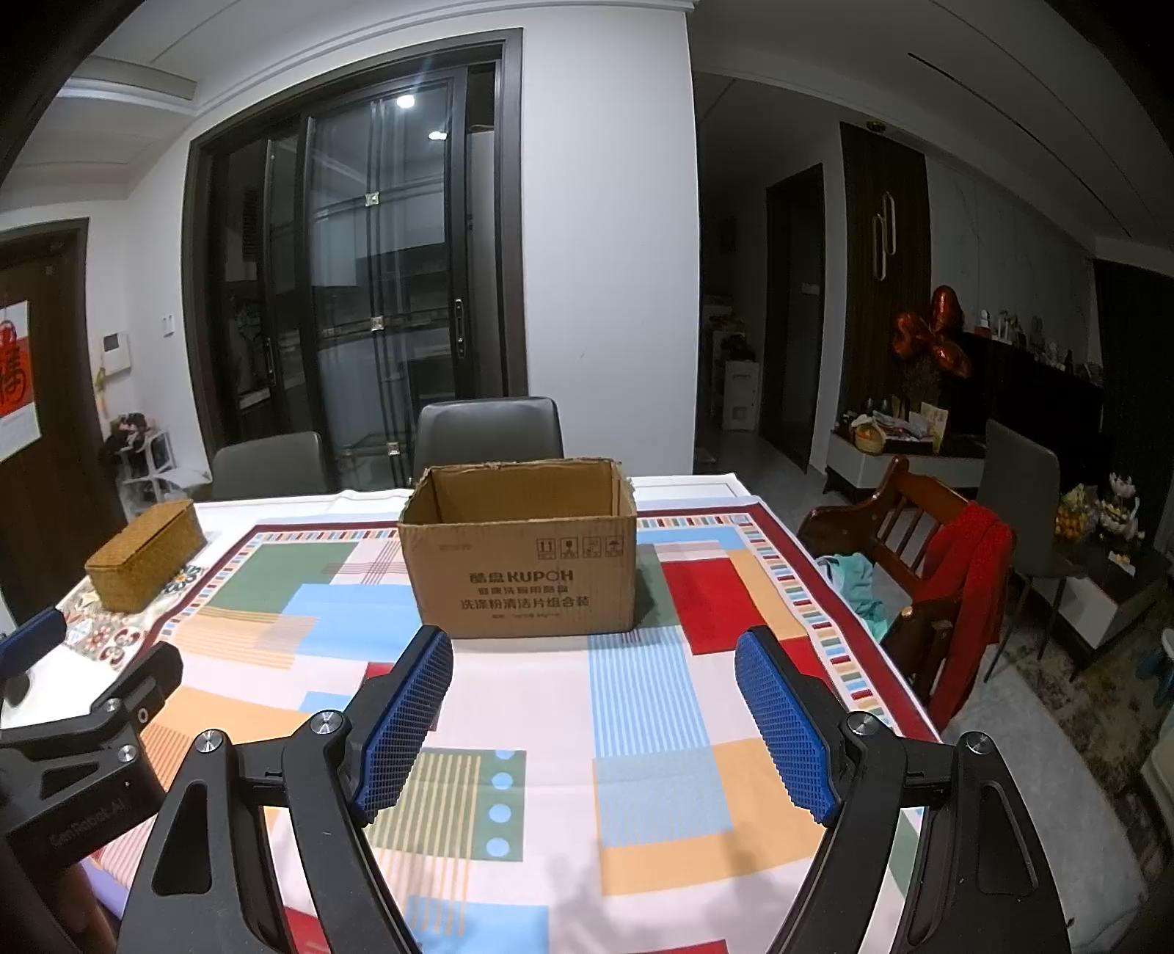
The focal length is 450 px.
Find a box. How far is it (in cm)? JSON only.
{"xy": [523, 558], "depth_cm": 42.3}
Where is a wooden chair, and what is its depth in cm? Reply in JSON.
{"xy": [918, 558], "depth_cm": 69.2}
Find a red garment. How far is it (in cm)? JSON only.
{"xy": [969, 588], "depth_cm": 51.1}
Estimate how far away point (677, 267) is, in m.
1.343
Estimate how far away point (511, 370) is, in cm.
147.9
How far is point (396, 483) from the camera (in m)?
1.761
